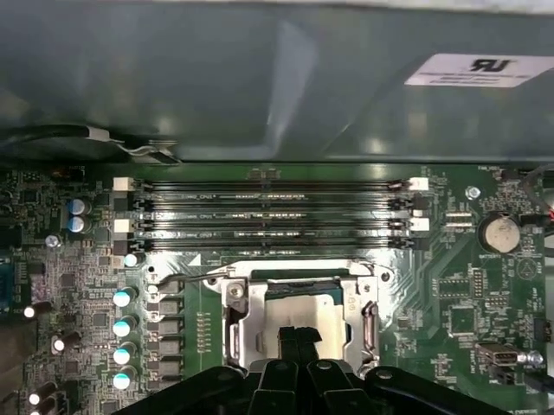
> point (467, 127) further from lens than point (513, 101)
Options: No | Yes
Yes
> point (543, 196) further from lens than point (203, 77)
Options: Yes | No
Yes
> point (136, 92) further from lens than point (87, 223)
Options: Yes | No
No
